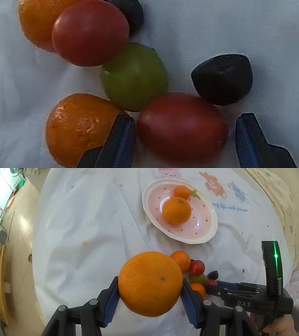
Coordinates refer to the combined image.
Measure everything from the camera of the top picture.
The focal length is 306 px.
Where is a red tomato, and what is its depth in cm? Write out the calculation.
Pixel: (182, 129)
Edge pixels: (141, 111), (222, 148)
Apparent size = √((222 − 141)² + (148 − 111)²) = 89 px
True size ≈ 3.6 cm
Depth = focal length × true size ÷ apparent size = 306 × 3.6 ÷ 89 = 12.4 cm
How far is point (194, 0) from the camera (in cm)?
13.5
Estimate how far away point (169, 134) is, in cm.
11.4
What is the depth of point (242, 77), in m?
0.112
